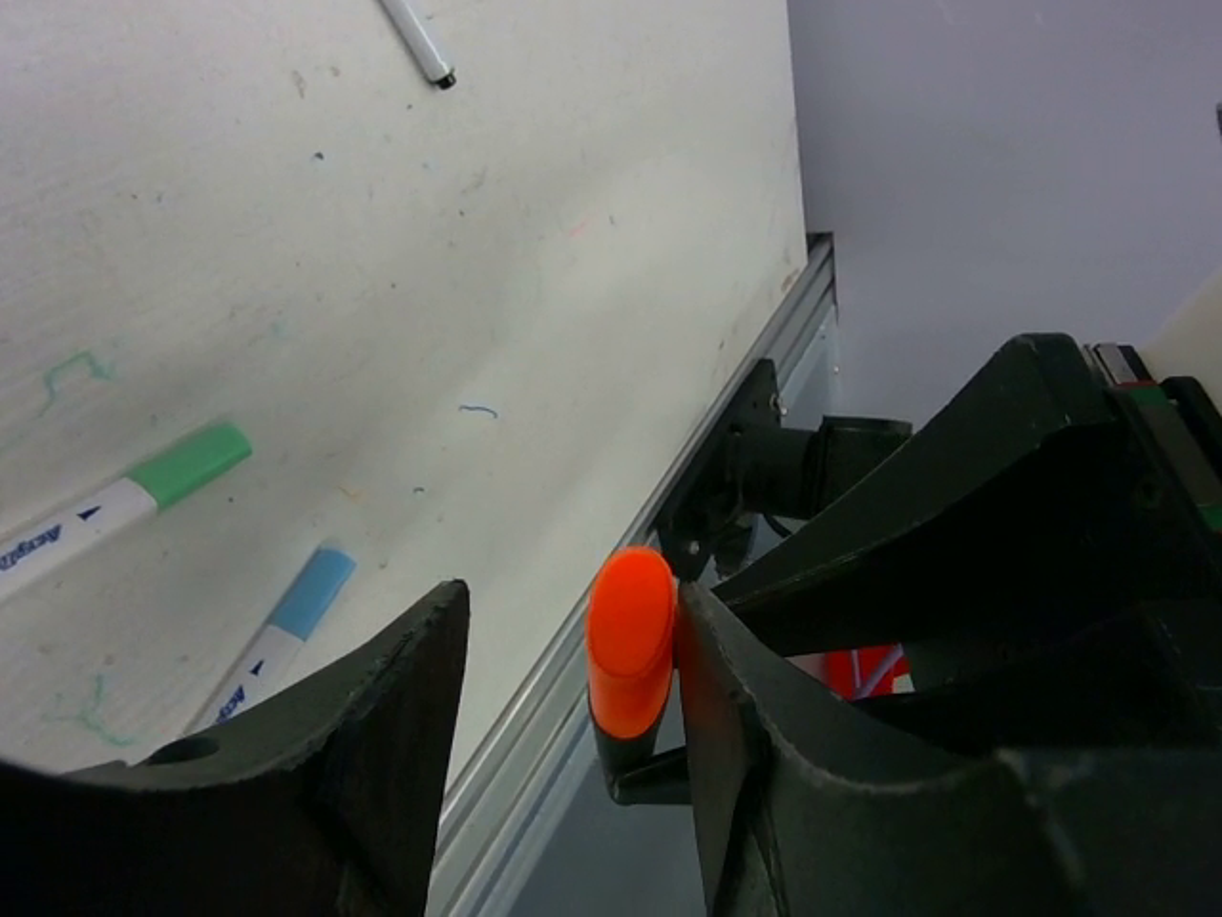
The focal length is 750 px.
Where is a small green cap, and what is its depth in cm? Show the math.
Position in the image: (193, 463)
Opposite edges: (146, 490), (243, 434)
Apparent size = sqrt((243 - 146)**2 + (490 - 434)**2) = 112 px
Actual size ~ 2.9 cm
Depth = focal length * actual size / apparent size = 750 * 2.9 / 112 = 19.4 cm
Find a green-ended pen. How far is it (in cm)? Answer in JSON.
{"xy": [155, 486], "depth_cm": 19.2}
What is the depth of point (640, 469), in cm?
44.6
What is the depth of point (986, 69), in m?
0.566
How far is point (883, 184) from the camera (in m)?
0.653
